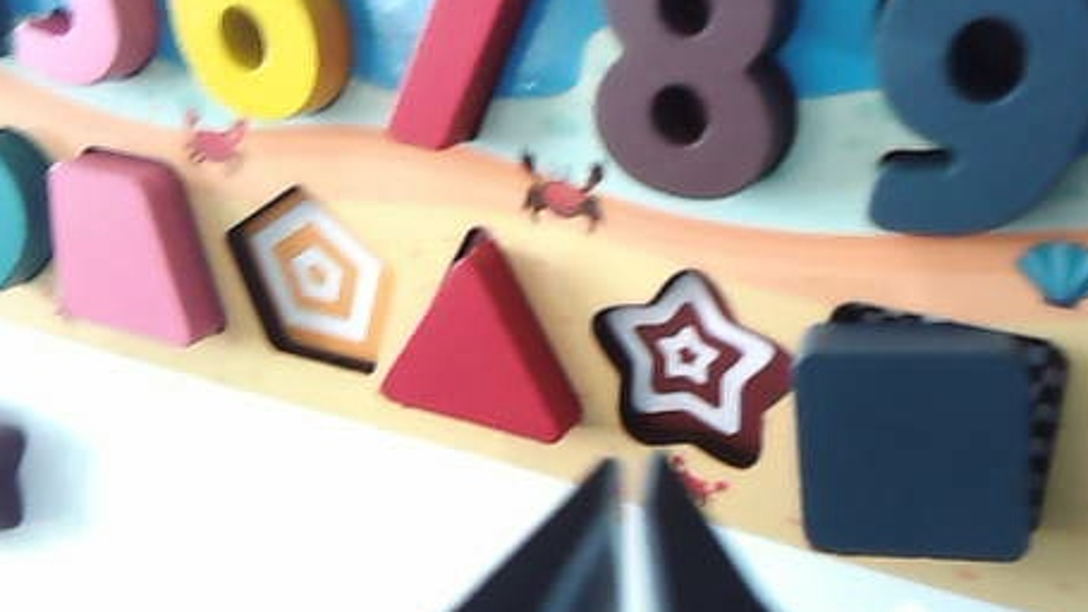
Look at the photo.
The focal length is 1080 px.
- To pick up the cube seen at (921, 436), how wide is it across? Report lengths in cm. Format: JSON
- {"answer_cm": 3.7}
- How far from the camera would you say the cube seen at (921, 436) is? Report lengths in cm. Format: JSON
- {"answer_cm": 14.8}
